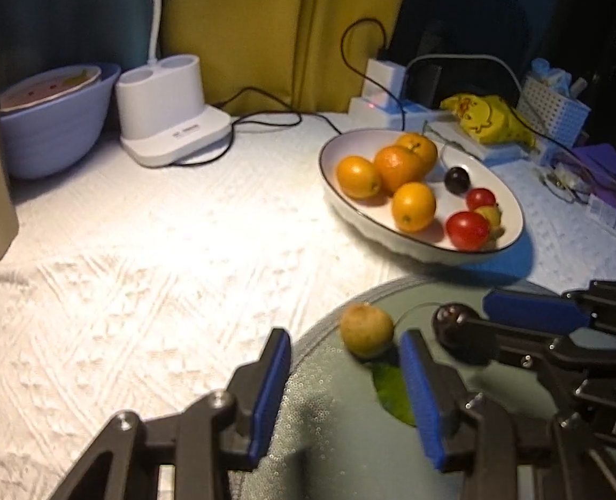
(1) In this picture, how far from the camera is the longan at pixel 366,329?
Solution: 5.7 inches
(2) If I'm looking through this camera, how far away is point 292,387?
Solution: 5.6 inches
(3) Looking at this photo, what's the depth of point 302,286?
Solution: 7.6 inches
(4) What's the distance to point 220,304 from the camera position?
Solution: 6.9 inches
